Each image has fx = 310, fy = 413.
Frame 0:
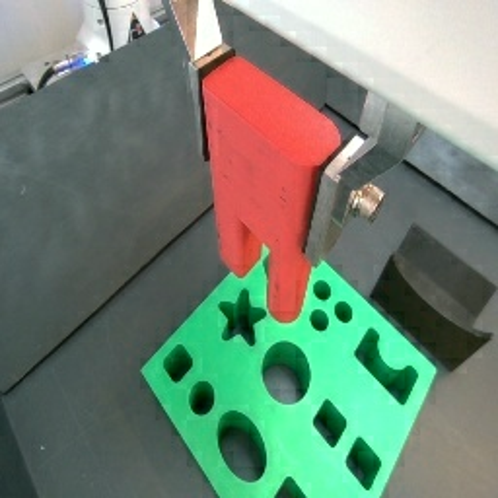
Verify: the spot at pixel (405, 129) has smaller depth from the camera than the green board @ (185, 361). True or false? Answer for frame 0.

True

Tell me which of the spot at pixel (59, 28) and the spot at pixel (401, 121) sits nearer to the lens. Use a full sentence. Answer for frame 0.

Depth-wise, of the spot at pixel (59, 28) and the spot at pixel (401, 121), the nearer is the spot at pixel (401, 121).

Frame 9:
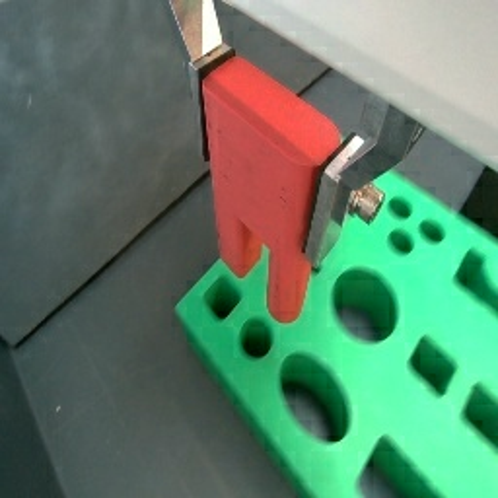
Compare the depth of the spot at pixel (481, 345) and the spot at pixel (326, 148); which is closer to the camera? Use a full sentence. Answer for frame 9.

Between the spot at pixel (481, 345) and the spot at pixel (326, 148), the one more in the foreground is the spot at pixel (326, 148).

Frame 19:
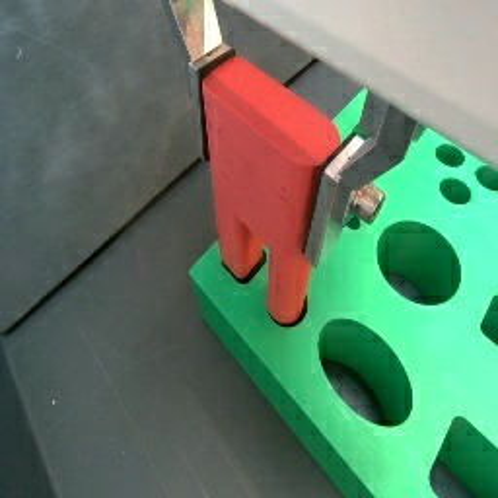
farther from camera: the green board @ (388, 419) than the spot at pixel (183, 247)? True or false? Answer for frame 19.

False

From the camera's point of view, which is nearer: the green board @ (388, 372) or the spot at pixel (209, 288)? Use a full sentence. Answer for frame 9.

Between the green board @ (388, 372) and the spot at pixel (209, 288), the one closer to the camera is the green board @ (388, 372).

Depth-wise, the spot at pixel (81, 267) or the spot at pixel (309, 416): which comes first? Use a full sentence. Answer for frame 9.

Between the spot at pixel (309, 416) and the spot at pixel (81, 267), the nearer to the camera turns out to be the spot at pixel (309, 416).

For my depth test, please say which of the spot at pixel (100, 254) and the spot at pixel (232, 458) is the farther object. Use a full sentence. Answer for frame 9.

Of the pair the spot at pixel (100, 254) and the spot at pixel (232, 458), the one farther out is the spot at pixel (100, 254).

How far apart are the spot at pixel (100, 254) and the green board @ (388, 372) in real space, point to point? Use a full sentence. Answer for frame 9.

The Euclidean distance from the spot at pixel (100, 254) to the green board @ (388, 372) measures 29.1 cm.

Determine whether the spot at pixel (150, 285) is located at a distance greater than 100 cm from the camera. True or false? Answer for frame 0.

False

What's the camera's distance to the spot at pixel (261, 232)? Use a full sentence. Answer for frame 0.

The distance between the lens and the spot at pixel (261, 232) is 15.7 cm.

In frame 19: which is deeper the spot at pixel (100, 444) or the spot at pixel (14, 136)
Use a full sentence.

Of the spot at pixel (100, 444) and the spot at pixel (14, 136), the one farther from the camera is the spot at pixel (14, 136).

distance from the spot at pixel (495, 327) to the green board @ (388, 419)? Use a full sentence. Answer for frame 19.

The distance from the spot at pixel (495, 327) to the green board @ (388, 419) is 8.2 cm.

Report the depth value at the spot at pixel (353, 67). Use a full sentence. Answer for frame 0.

Along the camera's viewing axis, the spot at pixel (353, 67) is 7.3 cm out.

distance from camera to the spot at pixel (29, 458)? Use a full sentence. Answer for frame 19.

The distance between the lens and the spot at pixel (29, 458) is 20.3 cm.

